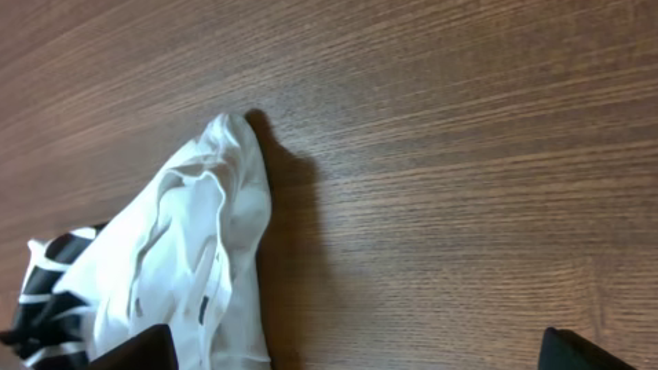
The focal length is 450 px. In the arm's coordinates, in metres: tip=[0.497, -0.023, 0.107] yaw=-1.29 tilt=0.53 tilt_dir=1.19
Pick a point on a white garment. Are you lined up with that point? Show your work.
White garment: pixel (168, 260)
Spot straight below the gripper: (477, 236)
Offset right in the picture ~ -0.152 m
Offset up in the picture ~ -0.022 m
Picture right, in the arm's axes = (cos(yaw), sin(yaw)) = (cos(-1.29), sin(-1.29)) = (0.277, -0.961)
Picture up, in the arm's axes = (-sin(yaw), cos(yaw)) = (0.961, 0.277)
Move = offset right * picture right + offset up * picture up = -0.152 * (0.277, -0.961) + (-0.022) * (0.961, 0.277) = (-0.063, 0.140) m
New position = tip + move = (0.497, -0.023) + (-0.063, 0.140) = (0.434, 0.117) m
Distance to move = sqrt((-0.063)**2 + 0.140**2) = 0.154 m
Lined up (within 0.02 m)? 0.154 >= 0.02, so no
